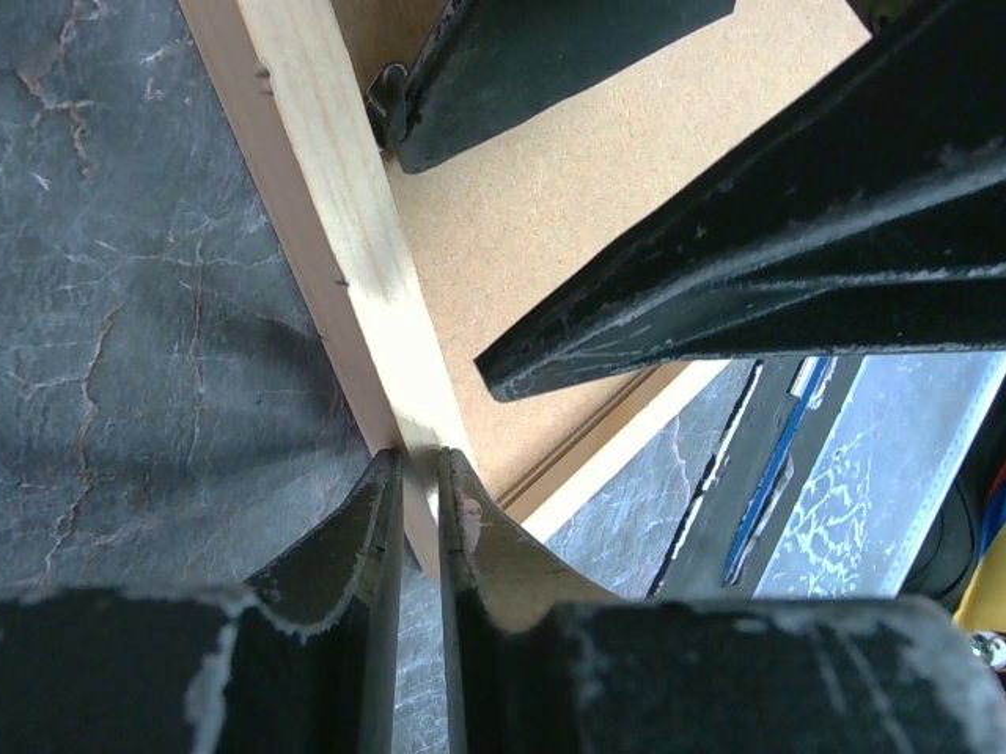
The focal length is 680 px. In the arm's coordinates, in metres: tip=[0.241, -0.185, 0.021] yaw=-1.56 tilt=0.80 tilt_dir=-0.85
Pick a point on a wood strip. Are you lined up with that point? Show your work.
Wood strip: at (271, 43)
Going straight down, the gripper lands at: (377, 437)
Gap right in the image ≈ -0.030 m
Gap up in the image ≈ 0.082 m
Image right, in the arm's axes = (cos(yaw), sin(yaw)) = (cos(-1.56), sin(-1.56)) = (0.011, -1.000)
Image up, in the arm's axes = (-sin(yaw), cos(yaw)) = (1.000, 0.011)
Move = gap right × image right + gap up × image up = -0.030 × (0.011, -1.000) + 0.082 × (1.000, 0.011) = (0.082, 0.031) m
Goal = tip + move = (0.241, -0.185) + (0.082, 0.031) = (0.323, -0.154) m
Distance to move = √(0.082² + 0.031²) = 0.088 m
Lined up (within 0.02 m)? 0.088 ≥ 0.02, so no
